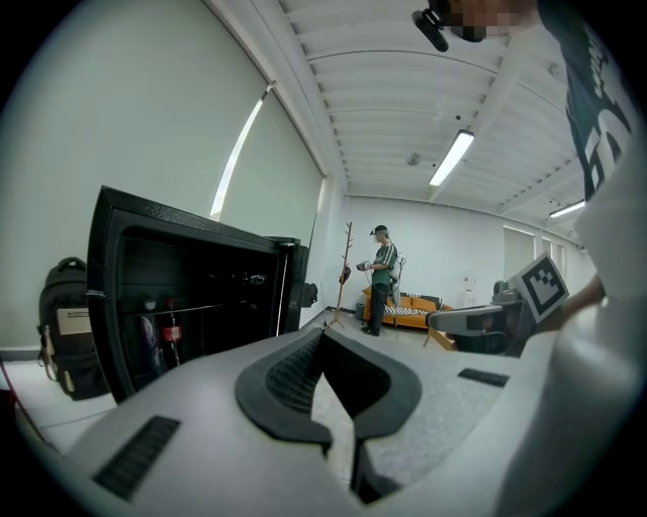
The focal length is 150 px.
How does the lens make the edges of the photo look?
Curved by fisheye distortion, with black corners.
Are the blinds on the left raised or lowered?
The large blinds on the left are lowered, with a bright strip of light showing between them.
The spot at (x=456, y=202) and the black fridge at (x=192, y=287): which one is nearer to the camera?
The black fridge at (x=192, y=287).
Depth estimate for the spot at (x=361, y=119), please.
1.59 m.
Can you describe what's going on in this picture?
A wide fisheye view shows a white room with a dark, open cabinet-like fridge holding bottles on the left and a black backpack beside it. In the background, a person in a cap and green top stands near a wooden coat stand and an orange sofa. A gripper with dark jaws fills the foreground, and part of another person is visible on the right.
